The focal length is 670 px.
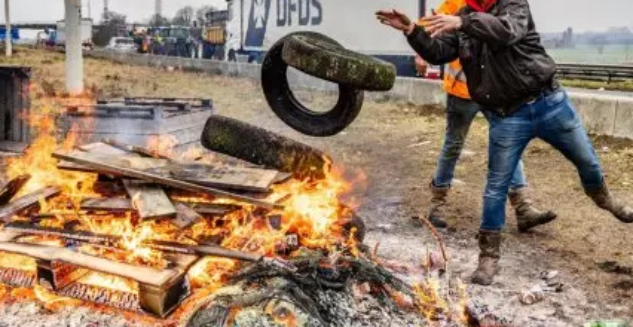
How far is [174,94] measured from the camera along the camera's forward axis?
17345 millimetres

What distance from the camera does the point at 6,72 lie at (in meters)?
9.47

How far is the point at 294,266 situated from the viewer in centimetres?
425

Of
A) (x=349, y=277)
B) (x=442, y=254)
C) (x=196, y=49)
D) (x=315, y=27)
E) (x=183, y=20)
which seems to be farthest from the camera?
(x=183, y=20)

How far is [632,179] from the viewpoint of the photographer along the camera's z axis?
8203 millimetres

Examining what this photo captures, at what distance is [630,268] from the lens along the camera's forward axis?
5.26 m

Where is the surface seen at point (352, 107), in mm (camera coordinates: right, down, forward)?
(293, -445, 5368)

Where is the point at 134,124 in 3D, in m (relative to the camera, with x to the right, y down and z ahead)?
(-2.11, -0.46, 8.06)

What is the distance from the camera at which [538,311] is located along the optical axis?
442cm

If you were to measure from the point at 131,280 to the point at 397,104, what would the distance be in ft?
40.3

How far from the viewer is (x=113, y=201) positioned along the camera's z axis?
4.73m

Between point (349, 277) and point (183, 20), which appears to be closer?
point (349, 277)

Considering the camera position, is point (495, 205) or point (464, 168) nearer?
point (495, 205)

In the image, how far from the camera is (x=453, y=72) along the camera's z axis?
20.3 ft

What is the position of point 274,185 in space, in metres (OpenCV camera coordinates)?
(-0.31, 0.16, 5.09)

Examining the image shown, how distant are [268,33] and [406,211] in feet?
66.8

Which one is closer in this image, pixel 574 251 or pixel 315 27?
pixel 574 251

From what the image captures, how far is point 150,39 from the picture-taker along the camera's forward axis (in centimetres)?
4407

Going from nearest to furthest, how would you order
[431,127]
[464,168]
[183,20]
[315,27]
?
[464,168] < [431,127] < [315,27] < [183,20]

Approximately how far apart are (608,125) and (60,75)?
1785cm

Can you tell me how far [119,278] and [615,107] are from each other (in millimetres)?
8698

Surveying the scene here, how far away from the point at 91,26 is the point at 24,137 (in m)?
51.7

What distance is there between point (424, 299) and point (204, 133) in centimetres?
270
